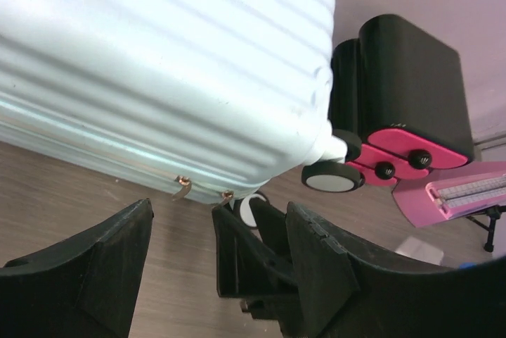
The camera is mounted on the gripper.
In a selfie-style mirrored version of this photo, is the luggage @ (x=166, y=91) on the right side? yes
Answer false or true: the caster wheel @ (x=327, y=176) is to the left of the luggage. false
